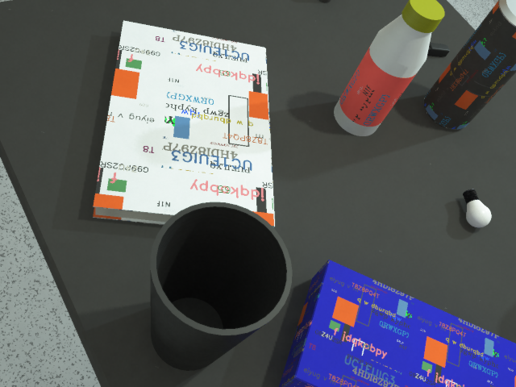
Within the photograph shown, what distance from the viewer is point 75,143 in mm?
421

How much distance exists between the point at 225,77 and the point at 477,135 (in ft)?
0.904

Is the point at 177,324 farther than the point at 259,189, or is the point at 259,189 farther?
the point at 259,189

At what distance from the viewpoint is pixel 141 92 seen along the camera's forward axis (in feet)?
1.460

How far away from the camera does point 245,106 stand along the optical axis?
468 mm

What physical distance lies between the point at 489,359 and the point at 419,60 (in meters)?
0.237

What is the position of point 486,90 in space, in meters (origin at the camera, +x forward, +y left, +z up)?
(0.497, -0.215, 0.097)

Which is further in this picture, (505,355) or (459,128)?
(459,128)

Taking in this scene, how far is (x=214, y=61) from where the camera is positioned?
48.7cm

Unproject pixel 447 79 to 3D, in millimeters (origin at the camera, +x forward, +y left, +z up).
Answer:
(517, -185, 111)

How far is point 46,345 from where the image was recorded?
947 millimetres

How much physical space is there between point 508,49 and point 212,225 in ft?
1.052

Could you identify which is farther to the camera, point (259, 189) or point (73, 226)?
point (259, 189)

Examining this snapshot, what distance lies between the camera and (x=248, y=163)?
435mm

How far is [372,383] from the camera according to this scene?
1.121 feet

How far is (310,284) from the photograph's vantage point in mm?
407

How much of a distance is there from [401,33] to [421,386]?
0.265m
